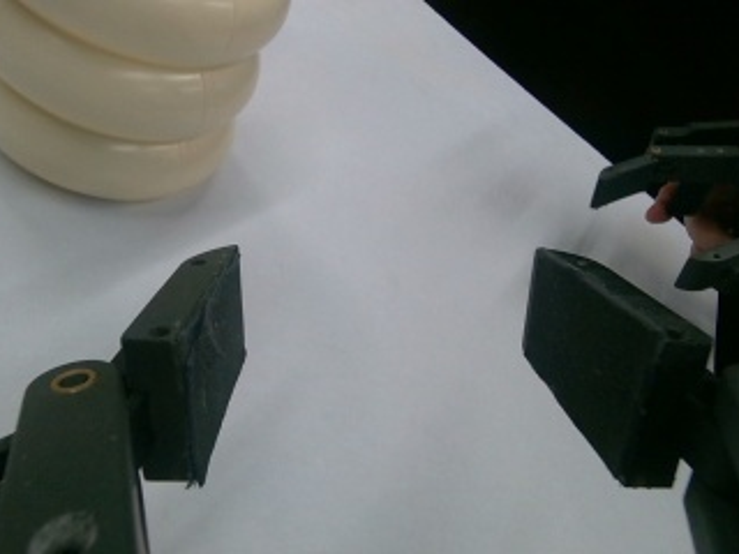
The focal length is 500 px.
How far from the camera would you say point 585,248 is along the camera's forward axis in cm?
38.2

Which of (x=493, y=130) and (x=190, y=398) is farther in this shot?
(x=493, y=130)

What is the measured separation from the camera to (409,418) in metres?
0.21

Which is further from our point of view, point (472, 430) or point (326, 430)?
point (472, 430)

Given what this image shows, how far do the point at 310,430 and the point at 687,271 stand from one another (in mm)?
203

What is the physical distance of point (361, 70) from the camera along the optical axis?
1.212 ft

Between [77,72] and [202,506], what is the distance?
139mm

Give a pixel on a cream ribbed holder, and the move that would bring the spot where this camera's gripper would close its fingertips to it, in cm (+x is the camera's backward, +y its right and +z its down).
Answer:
[116,98], offset (-4.2, -8.3, -5.9)

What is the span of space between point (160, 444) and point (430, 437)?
15.8 centimetres

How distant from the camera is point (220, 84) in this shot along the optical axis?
0.17 metres

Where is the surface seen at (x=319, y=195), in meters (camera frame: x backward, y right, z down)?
(-0.265, -0.027, -0.044)

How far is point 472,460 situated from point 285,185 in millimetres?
158

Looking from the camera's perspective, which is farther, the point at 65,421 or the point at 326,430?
the point at 326,430

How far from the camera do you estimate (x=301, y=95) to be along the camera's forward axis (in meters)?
0.31

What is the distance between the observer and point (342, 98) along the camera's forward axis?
335 millimetres

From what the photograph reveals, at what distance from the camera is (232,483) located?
0.16m

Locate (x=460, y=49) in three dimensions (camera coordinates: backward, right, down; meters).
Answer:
(-0.493, 0.088, -0.221)

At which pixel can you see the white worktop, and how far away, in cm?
(389,231), 27.7 cm

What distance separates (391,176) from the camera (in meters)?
0.31
